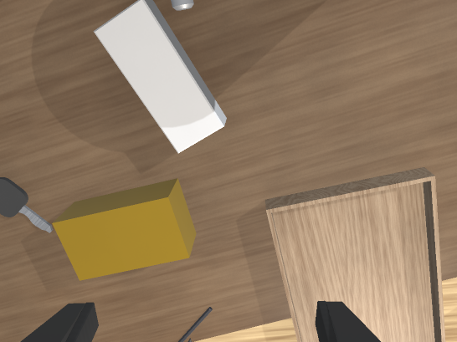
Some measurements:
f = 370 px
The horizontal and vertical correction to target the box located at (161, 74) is 31mm to the left and 50mm up.
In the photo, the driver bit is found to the left of the gripper.
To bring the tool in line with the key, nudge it left.
